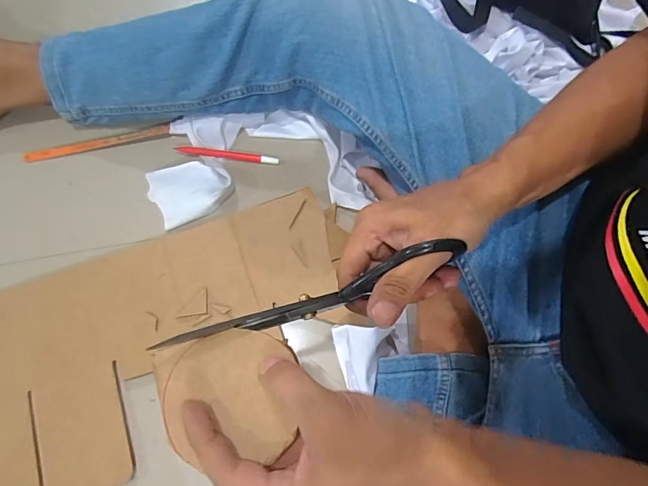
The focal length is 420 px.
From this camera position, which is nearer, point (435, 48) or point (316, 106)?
point (435, 48)

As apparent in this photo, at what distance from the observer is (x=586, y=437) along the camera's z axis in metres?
0.30

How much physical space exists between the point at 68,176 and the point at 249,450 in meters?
0.47

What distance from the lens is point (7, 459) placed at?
0.43 meters

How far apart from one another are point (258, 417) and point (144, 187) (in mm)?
389

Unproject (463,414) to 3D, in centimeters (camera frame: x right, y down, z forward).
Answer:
(13.2, 16.3, 39.3)

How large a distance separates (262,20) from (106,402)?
17.64 inches

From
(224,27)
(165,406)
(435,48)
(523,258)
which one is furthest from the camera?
(224,27)

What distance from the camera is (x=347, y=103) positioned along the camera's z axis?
444 millimetres

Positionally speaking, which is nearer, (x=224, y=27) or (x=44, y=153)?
(x=224, y=27)

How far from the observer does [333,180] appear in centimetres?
52.4

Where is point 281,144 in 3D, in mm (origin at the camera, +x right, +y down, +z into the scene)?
(-57, -132, 553)

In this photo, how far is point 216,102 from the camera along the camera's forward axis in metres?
0.51

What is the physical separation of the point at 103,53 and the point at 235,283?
0.31 metres

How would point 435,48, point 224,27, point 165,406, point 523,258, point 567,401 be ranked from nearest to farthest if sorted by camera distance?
point 165,406, point 567,401, point 523,258, point 435,48, point 224,27

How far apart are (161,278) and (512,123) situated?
1.356 feet

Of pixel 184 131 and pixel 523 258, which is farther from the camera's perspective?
pixel 184 131

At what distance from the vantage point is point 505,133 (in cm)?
39.9

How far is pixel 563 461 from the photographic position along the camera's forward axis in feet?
0.81

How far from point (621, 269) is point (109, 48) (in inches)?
22.00

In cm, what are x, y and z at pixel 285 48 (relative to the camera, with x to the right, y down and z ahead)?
(-4.1, -20.9, 44.5)

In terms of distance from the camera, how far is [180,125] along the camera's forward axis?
549mm

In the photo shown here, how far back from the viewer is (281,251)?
48.9cm
